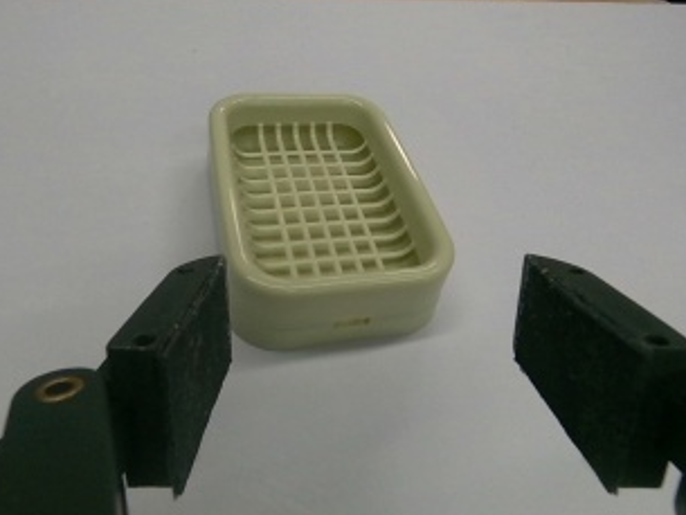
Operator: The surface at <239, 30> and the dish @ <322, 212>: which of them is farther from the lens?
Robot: the surface at <239, 30>
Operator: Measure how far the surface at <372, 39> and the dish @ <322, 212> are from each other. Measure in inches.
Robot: 8.6 inches
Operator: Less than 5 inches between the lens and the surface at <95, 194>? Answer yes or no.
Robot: no
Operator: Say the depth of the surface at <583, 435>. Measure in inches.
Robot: 3.3 inches
